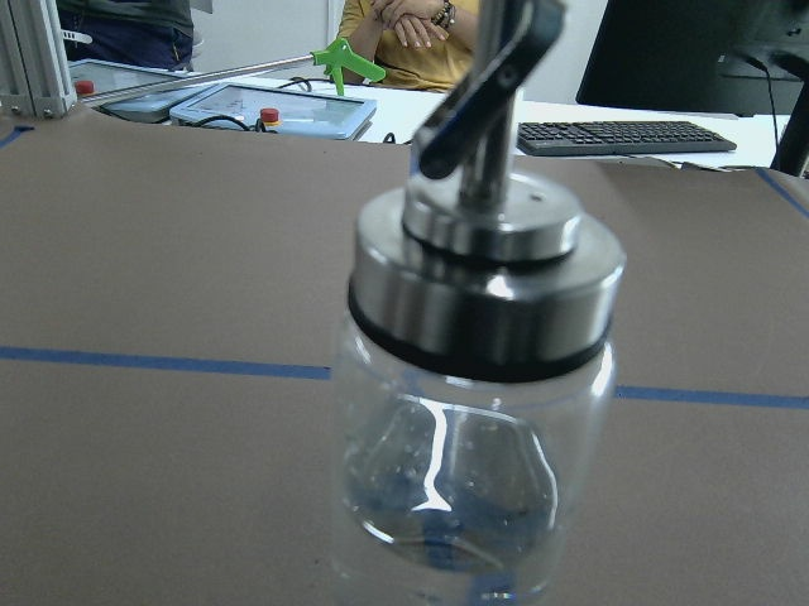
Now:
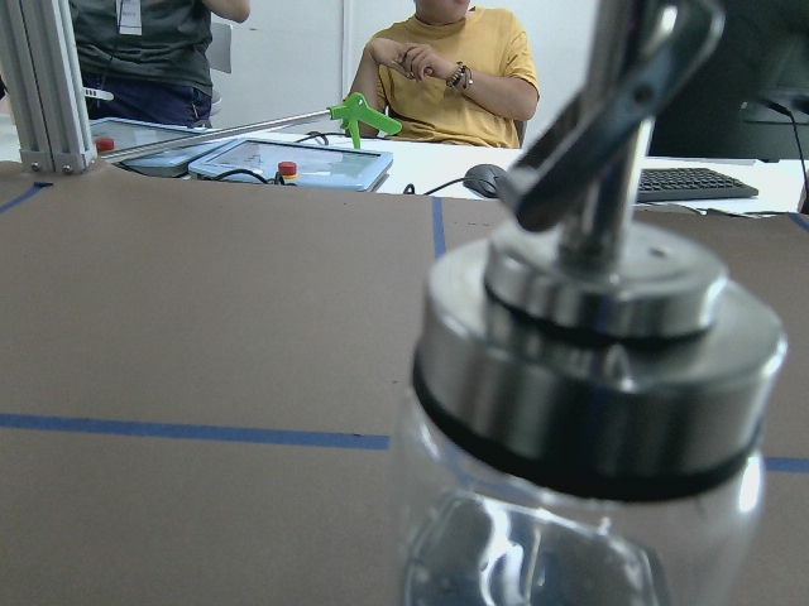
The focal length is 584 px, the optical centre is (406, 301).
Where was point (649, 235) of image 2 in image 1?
[530, 183]
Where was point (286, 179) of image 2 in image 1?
[267, 126]
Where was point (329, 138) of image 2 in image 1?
[312, 84]
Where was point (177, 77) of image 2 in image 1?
[157, 17]
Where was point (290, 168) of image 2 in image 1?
[271, 115]
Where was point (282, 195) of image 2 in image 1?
[263, 142]
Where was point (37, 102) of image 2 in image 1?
[15, 45]
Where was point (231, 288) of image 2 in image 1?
[212, 233]
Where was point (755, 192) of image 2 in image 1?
[733, 146]
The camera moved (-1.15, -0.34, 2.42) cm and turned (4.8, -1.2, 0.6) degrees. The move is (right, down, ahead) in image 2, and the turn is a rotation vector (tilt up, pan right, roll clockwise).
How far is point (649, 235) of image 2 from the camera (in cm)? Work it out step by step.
Match in image 1: (530, 183)
Lens distortion: small
Without the rotation = (530, 183) rotated by (-4.8, 1.2, -0.6) degrees = (540, 231)
Shift in x = 540 - 649 = -109 px
Pixels from centre = 540 - 406 = 134 px
Depth = (focal length · move right - pixels from centre · move ahead) / shift = (584 · (-1.15) - 134 · 2.42) / (-109) = (-671.6 - 324.28) / (-109) = -995.88 / (-109) = 9.1 cm
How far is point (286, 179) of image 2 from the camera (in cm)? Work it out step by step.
Match in image 1: (267, 126)
Lens distortion: small
Without the rotation = (267, 126) rotated by (-4.8, 1.2, -0.6) degrees = (281, 180)
Shift in x = 281 - 286 = -5 px, too small to triangulate
Depth by eye ≈ 89.6 cm
